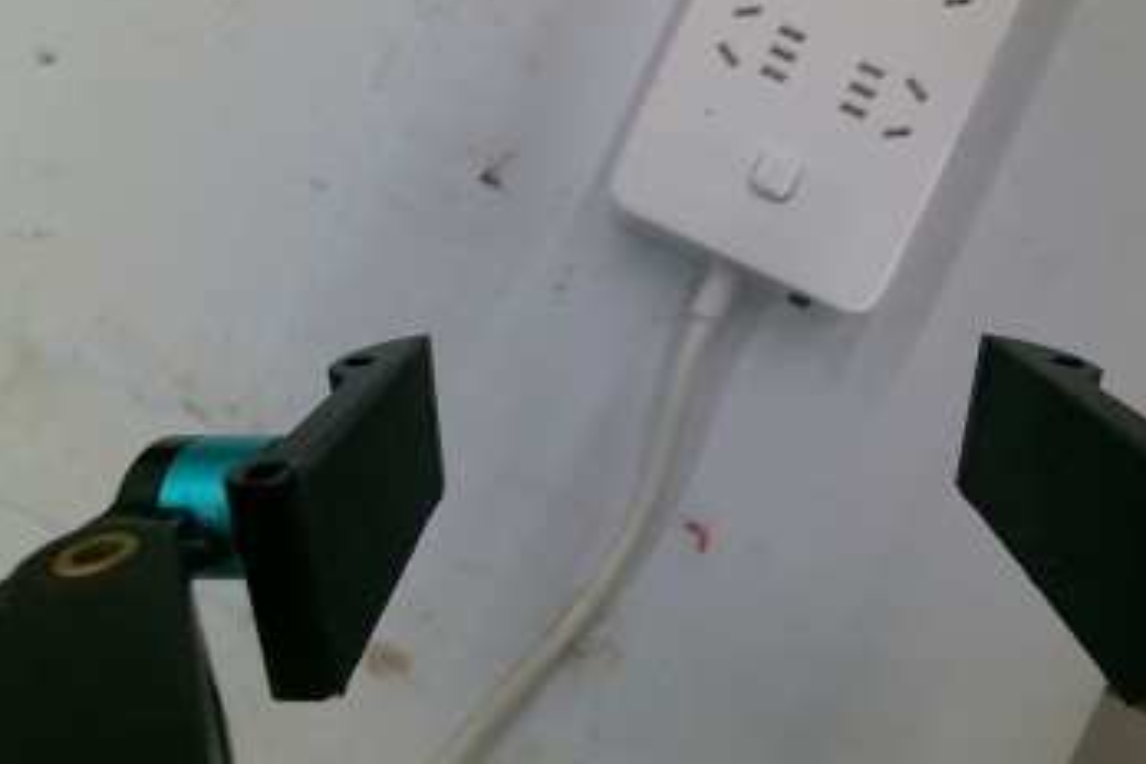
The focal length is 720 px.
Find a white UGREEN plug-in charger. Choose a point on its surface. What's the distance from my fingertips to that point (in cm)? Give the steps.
Where the fingertips would meet: at (700, 416), depth ≈ 11.4 cm
White UGREEN plug-in charger: at (821, 74), depth ≈ 20.6 cm
Forward = object depth - fingertip depth = 20.6 - 11.4 = 9.2 cm
Right of the fingertips ≈ 4.3 cm
Down from the fingertips ≈ -9.3 cm
Total distance = sqrt(forward^2 + right^2 + down^2) = sqrt(9.2^2 + 4.3^2 + (-9.3)^2) = 13.8 cm
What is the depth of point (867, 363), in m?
0.236
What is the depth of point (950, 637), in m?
0.238
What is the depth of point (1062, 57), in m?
0.233
